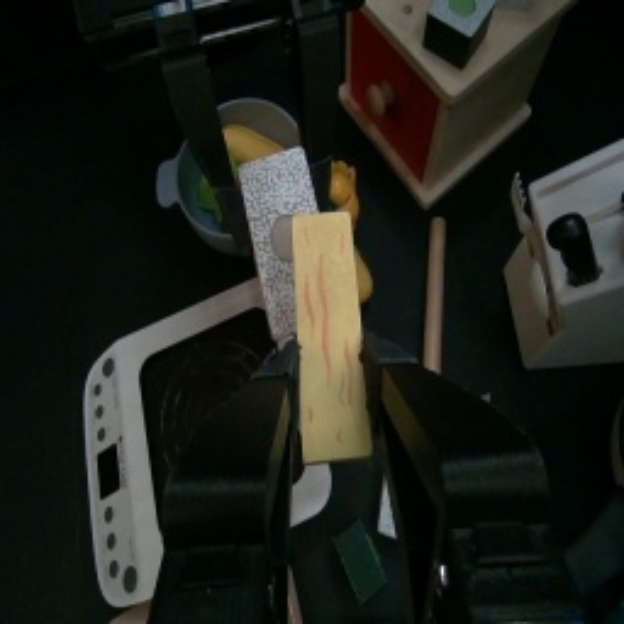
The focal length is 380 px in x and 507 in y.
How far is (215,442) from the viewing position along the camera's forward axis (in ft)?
0.281

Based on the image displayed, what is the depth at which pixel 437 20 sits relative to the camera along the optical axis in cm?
30.1

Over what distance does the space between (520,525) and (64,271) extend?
480mm

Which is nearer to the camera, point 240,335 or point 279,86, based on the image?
point 240,335

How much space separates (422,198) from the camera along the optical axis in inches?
15.93

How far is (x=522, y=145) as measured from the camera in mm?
432

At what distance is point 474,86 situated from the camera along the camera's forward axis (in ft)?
1.031

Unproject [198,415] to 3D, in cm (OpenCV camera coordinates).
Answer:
(-9.4, 6.4, 31.9)

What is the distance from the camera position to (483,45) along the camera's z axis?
1.052 ft

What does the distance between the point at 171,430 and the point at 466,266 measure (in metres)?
0.298

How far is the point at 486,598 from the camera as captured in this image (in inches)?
2.57

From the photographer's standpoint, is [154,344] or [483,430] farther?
[154,344]

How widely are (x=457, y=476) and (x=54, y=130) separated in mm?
626

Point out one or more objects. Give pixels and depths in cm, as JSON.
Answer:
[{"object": "yellow wooden block", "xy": [325, 330], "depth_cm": 14.1}]

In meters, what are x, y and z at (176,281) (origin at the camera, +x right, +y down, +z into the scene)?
(-0.143, -0.025, 0.407)

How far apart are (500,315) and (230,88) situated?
1.319 feet

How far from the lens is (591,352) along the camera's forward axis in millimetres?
310
